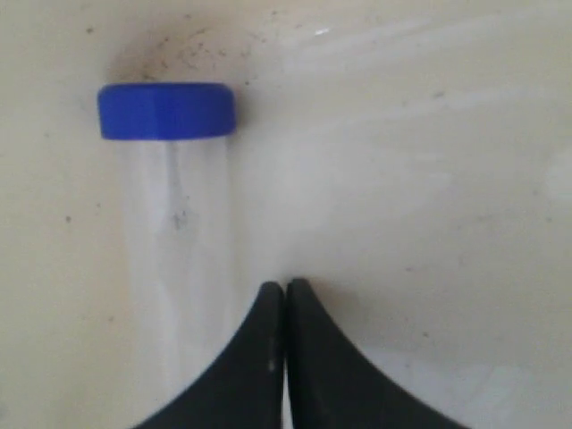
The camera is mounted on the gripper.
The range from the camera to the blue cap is 0.10 m.
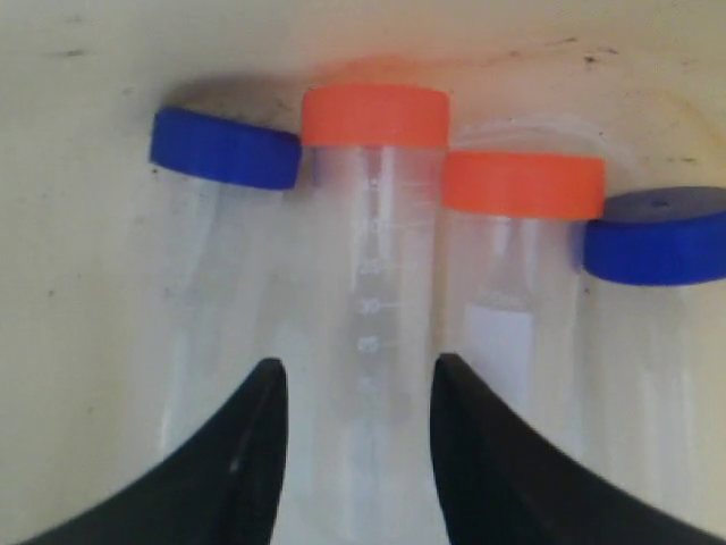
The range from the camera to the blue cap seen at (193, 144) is 0.12 m.
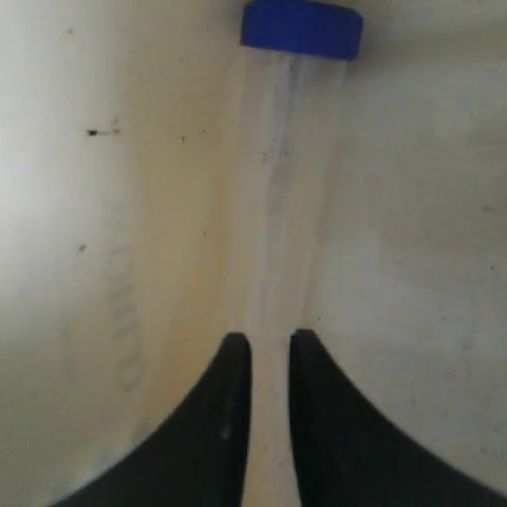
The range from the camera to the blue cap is 0.14 m.
